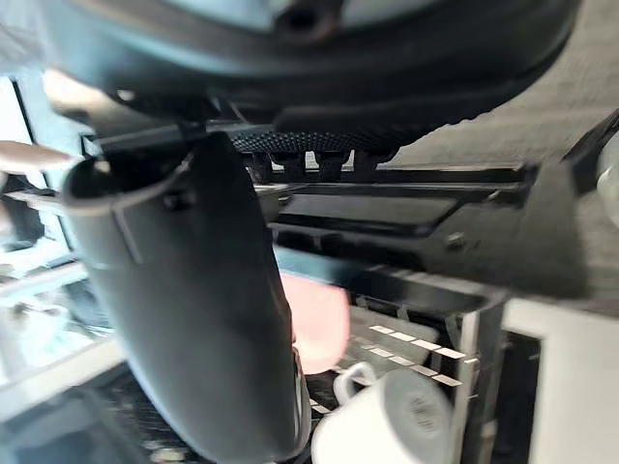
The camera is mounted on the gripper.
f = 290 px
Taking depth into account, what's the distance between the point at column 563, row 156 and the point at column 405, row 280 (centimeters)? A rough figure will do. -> 55 centimeters.
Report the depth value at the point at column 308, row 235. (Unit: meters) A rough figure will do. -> 0.12 meters.
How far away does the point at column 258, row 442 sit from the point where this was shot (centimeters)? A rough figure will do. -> 7 centimeters.
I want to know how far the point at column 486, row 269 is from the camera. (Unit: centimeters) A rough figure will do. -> 8 centimeters.
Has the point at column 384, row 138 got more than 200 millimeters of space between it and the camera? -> No.
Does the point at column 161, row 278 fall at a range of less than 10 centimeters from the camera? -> Yes.
